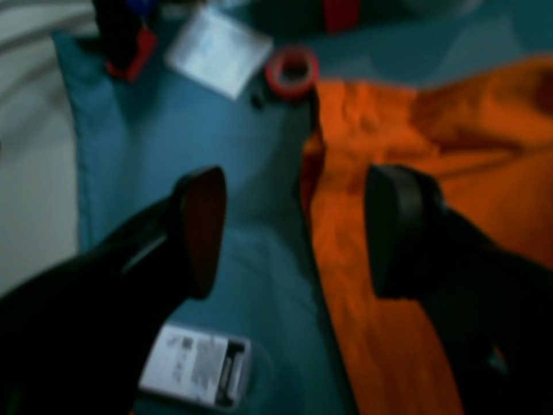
depth of point (x=52, y=240) = 29.5 cm
depth of point (x=520, y=77) = 22.5 cm
depth of point (x=27, y=227) = 30.4 cm
